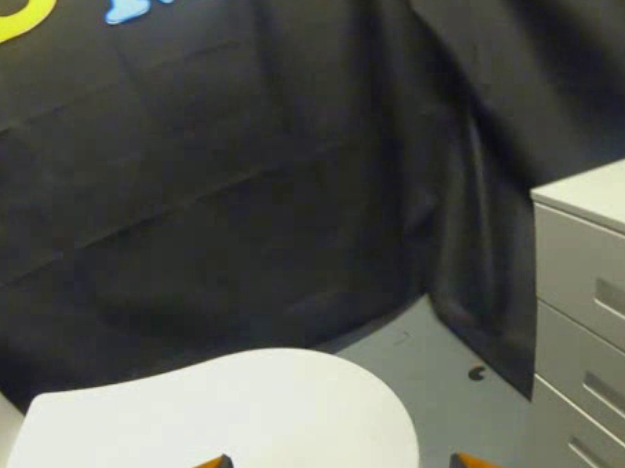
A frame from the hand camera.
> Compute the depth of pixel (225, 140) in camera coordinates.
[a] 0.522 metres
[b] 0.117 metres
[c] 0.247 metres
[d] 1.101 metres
[d]
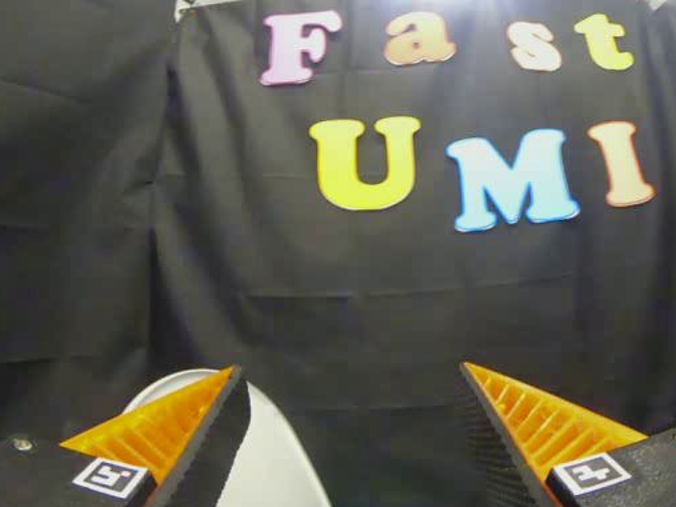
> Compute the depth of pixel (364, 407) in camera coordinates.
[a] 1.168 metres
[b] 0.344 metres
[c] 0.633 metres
[a]
